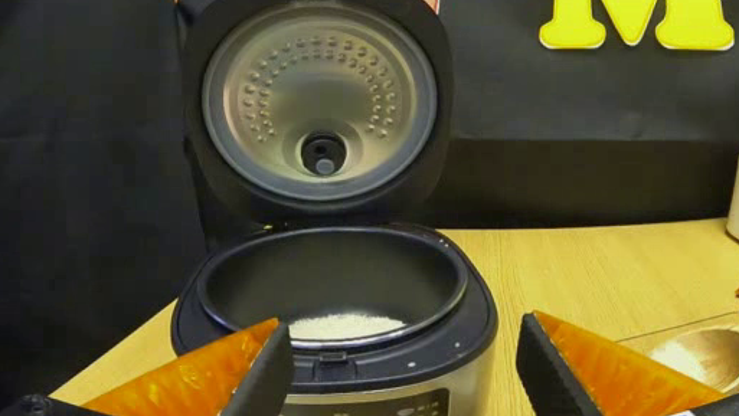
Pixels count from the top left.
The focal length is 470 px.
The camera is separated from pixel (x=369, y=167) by 39.7 centimeters.
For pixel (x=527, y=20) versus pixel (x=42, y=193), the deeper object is pixel (x=42, y=193).
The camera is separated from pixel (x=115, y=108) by 80.9 centimeters.
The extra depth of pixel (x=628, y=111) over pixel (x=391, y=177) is 22.5 centimeters.
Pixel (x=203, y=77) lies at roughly 32.6 centimeters from the camera.
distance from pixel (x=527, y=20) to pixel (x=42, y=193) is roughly 96.0 centimeters
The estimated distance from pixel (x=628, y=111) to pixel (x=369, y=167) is 48.6 centimeters.
